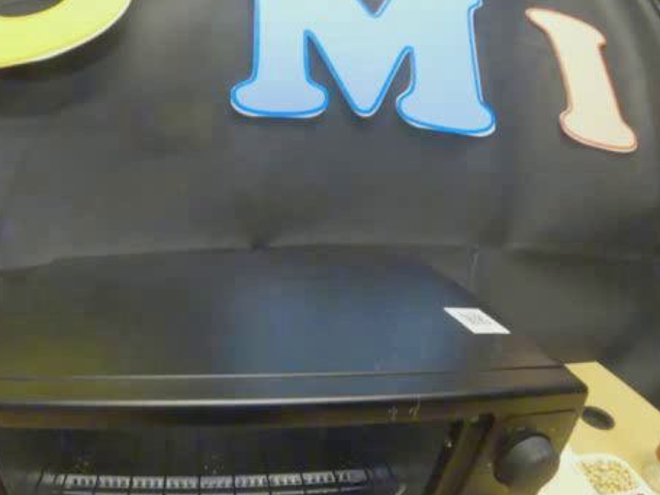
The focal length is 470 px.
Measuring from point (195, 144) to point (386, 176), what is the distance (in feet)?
0.763

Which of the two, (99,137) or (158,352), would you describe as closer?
(158,352)

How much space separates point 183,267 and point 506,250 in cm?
46.7

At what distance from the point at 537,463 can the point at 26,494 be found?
0.302m

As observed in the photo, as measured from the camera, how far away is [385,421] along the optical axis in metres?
0.189

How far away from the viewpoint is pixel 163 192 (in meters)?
0.499

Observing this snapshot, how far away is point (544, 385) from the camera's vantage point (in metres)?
0.213

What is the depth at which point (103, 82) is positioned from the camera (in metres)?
0.456

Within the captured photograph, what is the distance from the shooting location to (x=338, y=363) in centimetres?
21.1

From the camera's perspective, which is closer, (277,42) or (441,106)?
(277,42)

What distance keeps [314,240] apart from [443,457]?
371mm

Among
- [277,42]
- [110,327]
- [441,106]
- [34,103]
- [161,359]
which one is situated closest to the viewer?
[161,359]

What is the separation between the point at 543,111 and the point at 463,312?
1.678 feet

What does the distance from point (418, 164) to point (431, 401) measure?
0.448 meters

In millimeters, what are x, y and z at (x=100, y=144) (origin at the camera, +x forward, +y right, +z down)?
(466, -243, -144)

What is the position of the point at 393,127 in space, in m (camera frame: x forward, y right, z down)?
(0.573, 0.087, -0.175)

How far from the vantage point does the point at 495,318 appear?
29.6 centimetres

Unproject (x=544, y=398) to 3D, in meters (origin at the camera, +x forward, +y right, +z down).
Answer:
(0.211, 0.115, 0.078)

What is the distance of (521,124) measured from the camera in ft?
2.057

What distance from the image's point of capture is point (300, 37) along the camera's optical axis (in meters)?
0.522

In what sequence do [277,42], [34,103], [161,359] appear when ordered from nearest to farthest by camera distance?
[161,359]
[34,103]
[277,42]

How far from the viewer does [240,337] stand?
230 millimetres
